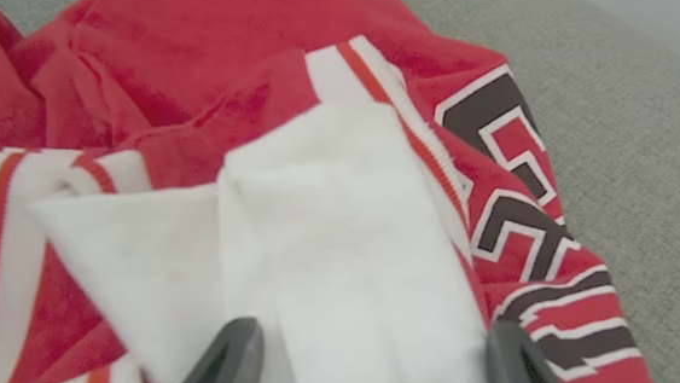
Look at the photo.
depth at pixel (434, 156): 142 mm
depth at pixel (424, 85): 175 mm
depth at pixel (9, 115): 170 mm
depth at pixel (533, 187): 173 mm
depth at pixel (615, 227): 194 mm
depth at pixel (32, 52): 181 mm
